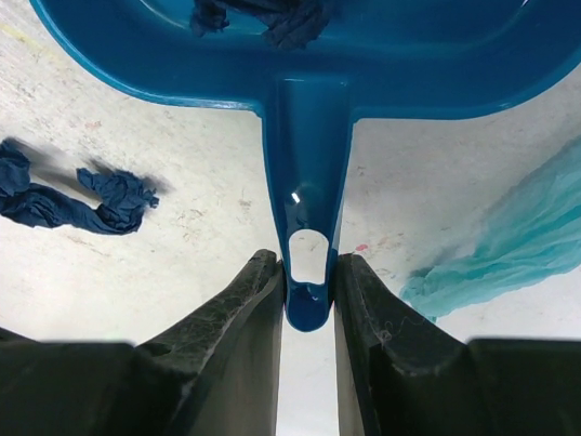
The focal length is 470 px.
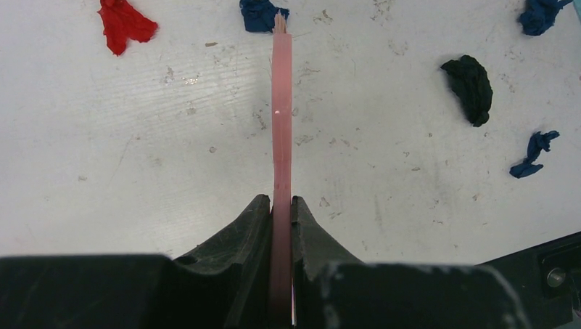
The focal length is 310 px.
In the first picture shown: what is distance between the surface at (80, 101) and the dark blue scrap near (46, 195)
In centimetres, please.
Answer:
4.0 centimetres
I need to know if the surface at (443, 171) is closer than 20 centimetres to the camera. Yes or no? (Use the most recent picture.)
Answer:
no
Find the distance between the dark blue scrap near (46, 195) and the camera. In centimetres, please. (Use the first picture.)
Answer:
17.1 centimetres
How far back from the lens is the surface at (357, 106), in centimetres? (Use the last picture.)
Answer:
36.2 centimetres
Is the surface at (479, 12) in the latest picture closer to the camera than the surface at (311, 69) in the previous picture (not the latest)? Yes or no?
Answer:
no
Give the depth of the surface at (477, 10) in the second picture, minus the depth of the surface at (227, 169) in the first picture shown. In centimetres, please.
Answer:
19.5 centimetres
